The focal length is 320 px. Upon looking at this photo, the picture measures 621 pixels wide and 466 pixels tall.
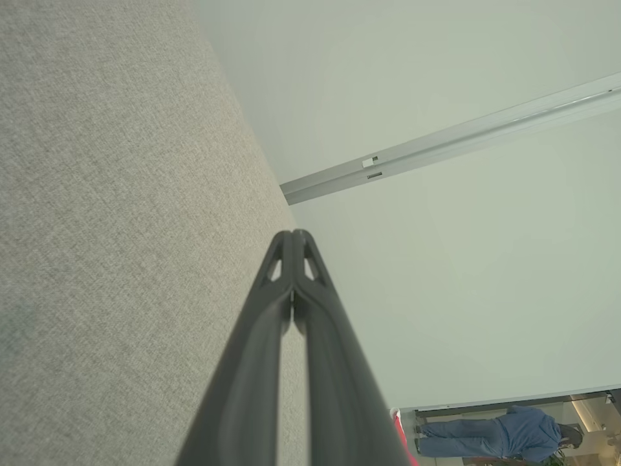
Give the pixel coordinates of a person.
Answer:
[497, 433]

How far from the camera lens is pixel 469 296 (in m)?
0.919

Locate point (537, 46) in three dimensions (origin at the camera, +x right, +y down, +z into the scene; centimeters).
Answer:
(40.8, -33.5, 56.3)

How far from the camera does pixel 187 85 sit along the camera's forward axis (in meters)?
0.263

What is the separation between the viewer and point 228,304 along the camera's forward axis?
24.5cm

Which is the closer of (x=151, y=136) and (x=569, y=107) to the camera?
(x=151, y=136)

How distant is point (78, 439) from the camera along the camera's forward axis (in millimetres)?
128

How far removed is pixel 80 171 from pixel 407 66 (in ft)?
2.041

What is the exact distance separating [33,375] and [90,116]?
0.443 ft

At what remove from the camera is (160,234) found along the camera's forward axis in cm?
19.5

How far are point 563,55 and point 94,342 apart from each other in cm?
79.7

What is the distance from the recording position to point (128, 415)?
5.94 inches

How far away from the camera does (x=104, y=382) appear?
14.3 centimetres

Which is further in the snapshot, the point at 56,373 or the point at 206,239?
the point at 206,239

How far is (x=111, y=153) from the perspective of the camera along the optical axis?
172mm

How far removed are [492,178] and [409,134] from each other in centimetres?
20.6

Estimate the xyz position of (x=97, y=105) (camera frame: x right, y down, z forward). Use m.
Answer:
(-0.126, -0.075, 0.170)

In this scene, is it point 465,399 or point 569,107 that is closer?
point 569,107
